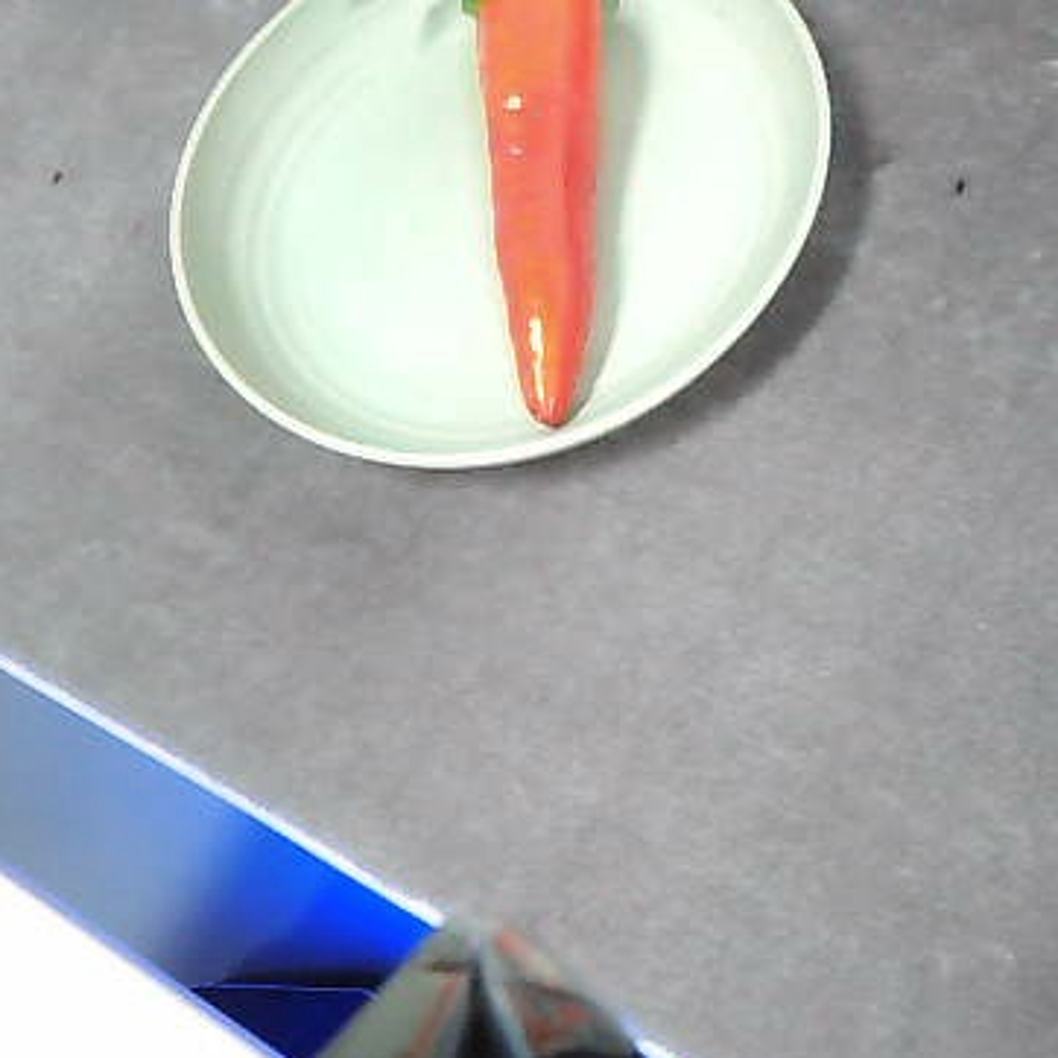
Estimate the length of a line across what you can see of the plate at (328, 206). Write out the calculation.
Physical size ≈ 19.1 cm
Edge pixels: (170, 233), (805, 233)
Apparent size = 805 - 170 = 635 px
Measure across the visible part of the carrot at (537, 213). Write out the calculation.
Physical size ≈ 2.9 cm
Edge pixels: (495, 213), (594, 213)
Apparent size = 594 - 495 = 99 px
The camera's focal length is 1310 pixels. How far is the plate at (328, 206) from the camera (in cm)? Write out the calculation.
Distance from the camera = focal length * physical size / apparent size = 1310 * 19.1 / 635 = 39.4 cm
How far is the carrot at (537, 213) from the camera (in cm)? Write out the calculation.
Distance from the camera = focal length * physical size / apparent size = 1310 * 2.9 / 99 = 38.4 cm
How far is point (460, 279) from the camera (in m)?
0.405
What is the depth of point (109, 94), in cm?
46.5
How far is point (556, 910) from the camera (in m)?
0.340
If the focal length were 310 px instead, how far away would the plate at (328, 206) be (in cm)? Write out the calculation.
Distance from the camera = focal length * physical size / apparent size = 310 * 19.1 / 635 = 9.3 cm
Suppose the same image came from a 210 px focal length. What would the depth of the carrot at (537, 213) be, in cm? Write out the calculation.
Distance from the camera = focal length * physical size / apparent size = 210 * 2.9 / 99 = 6.2 cm
